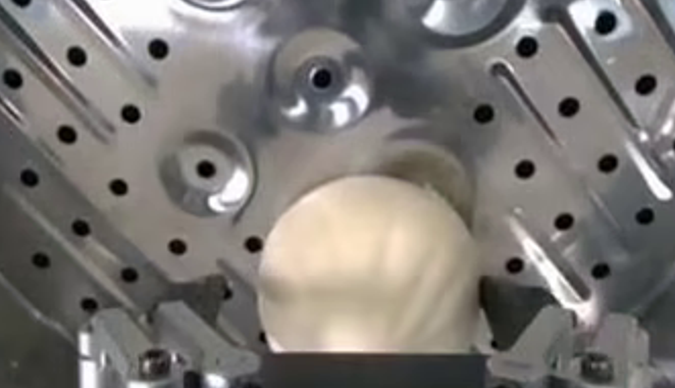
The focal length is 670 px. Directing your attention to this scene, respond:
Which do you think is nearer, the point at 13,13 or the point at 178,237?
the point at 13,13

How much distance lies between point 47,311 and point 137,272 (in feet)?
0.132

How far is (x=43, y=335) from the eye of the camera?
25.1 centimetres

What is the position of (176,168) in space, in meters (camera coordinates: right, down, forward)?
(-0.055, -0.009, 0.227)

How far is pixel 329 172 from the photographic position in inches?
8.92

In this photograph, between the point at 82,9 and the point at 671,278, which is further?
the point at 671,278

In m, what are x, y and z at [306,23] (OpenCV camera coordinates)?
(-0.010, -0.053, 0.204)

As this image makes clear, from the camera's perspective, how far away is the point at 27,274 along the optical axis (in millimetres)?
247

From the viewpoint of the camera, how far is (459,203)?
23.1cm

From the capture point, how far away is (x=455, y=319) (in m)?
0.234

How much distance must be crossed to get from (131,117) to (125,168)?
0.061 feet

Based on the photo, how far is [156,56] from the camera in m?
0.210

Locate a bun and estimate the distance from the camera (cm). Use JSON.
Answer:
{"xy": [370, 264], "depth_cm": 23.1}

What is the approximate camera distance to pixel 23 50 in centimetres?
20.9

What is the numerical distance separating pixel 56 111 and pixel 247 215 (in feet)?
0.241

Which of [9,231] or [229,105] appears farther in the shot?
[9,231]

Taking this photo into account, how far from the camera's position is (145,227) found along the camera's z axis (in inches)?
9.36

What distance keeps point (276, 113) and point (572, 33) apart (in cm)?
9.6
